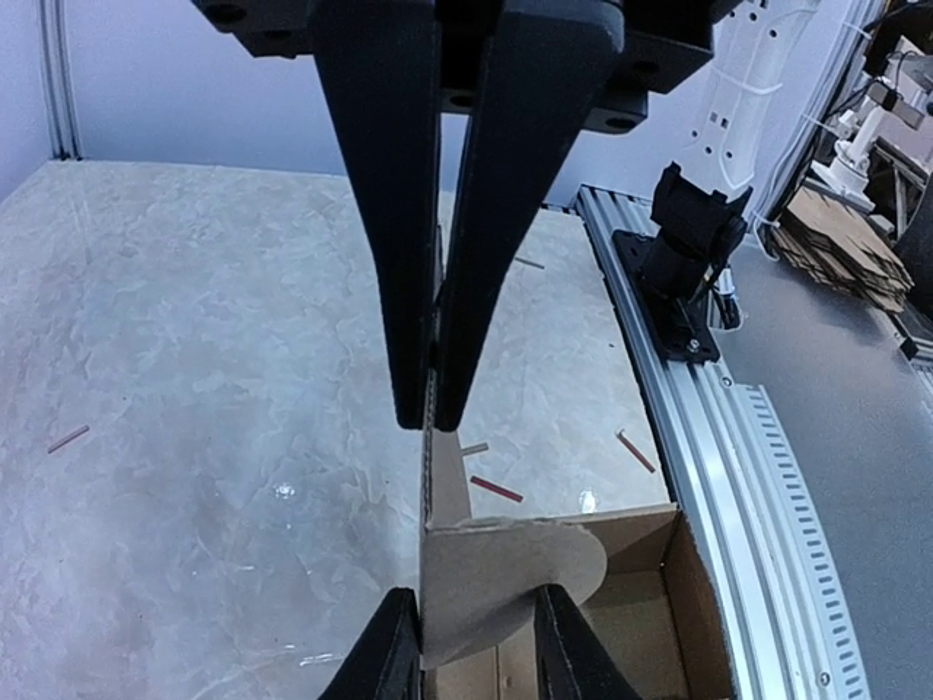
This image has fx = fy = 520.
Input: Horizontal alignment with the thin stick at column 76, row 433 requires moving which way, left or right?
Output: left
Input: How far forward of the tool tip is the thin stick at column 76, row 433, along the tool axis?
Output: about 16.1 cm
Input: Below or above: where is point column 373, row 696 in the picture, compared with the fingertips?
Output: below
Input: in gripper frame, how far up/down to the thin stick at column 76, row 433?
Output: down 8.3 cm
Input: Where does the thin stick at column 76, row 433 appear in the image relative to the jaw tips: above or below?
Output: above
